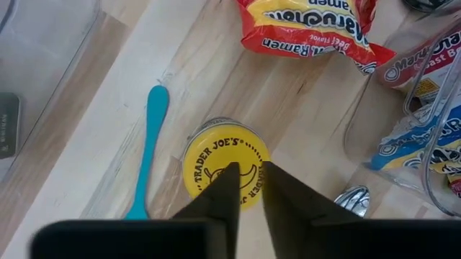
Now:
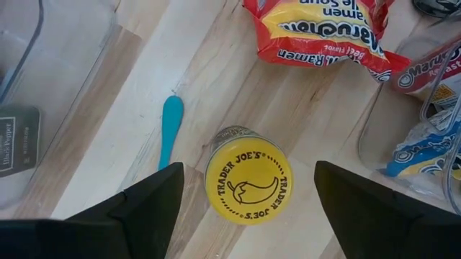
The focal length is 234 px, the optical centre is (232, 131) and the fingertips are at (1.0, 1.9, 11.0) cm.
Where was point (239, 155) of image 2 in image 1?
[217, 141]
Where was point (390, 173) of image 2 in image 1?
[375, 166]
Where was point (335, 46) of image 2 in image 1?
[320, 36]
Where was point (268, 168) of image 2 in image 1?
[246, 155]
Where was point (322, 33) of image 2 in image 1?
[307, 22]
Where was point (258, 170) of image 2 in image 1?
[236, 157]
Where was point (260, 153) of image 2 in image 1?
[238, 140]
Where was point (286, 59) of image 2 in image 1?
[270, 48]
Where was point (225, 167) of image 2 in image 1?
[202, 154]
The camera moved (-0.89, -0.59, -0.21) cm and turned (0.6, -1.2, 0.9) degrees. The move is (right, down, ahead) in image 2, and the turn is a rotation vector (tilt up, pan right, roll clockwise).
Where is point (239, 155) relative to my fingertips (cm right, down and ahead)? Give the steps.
In image 1: (217, 141)
Lens distortion: small
With the camera's turn undone = (217, 141) rotated by (-0.6, 1.2, -0.9) degrees = (222, 144)
Parallax in x = 222 - 239 = -17 px
Pixels from centre = 222 - 232 = -10 px
Depth = (focal length * move right - pixels from centre * move ahead) / parallax = (234 * (-0.89) - (-10) * (-0.21)) / (-17) = (-208.26 - 2.1) / (-17) = -210.36 / (-17) = 12.4 cm
Right of the camera = (x - centre x) * depth / focal length = (239 - 232) * 12.4 / 234 = 0.4 cm
Down from the camera = (y - centre y) * depth / focal length = (155 - 131) * 12.4 / 234 = 1.3 cm
Offset = (right, down, depth) - fingertips = (0.4, 1.3, 12.4) - (1.0, 1.9, 11.0) = (-0.6, -0.6, 1.4) cm
Would the fingertips close on that exact spot? no
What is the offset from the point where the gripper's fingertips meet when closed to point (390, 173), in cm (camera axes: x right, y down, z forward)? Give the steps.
In image 1: (375, 166)
Lens distortion: small
With the camera's turn undone = (375, 166) rotated by (-0.6, 1.2, -0.9) degrees = (383, 167)
Parallax in x = 383 - 390 = -7 px, too small to triangulate
Depth by eye ≈ 21.1 cm
Right of the camera ≈ 14.5 cm
Down from the camera ≈ 3.8 cm
Offset = (right, down, depth) - fingertips = (14.5, 3.8, 21.1) - (1.0, 1.9, 11.0) = (13.5, 1.9, 10.1) cm
Would the fingertips close on that exact spot? no
